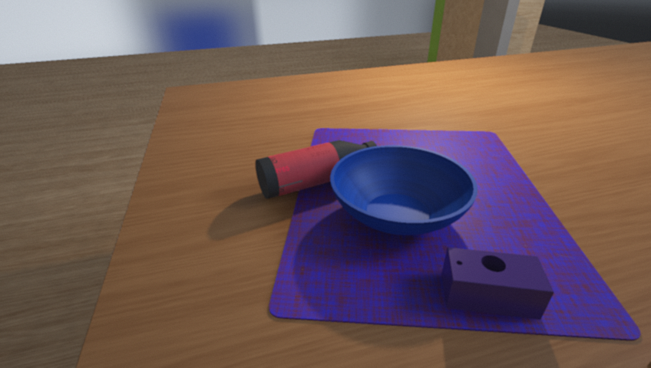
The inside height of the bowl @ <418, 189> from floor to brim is 5 cm.
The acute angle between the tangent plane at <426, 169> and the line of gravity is 37°.
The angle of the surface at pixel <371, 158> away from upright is 26°.
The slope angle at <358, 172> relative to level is 51°.
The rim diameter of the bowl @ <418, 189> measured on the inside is 16 cm.
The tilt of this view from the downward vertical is 57°.
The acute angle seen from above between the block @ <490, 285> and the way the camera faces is 80°.
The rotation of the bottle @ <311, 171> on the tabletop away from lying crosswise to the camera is 26°.
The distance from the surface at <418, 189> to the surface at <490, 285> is 19 cm.
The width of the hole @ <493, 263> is 2 cm.
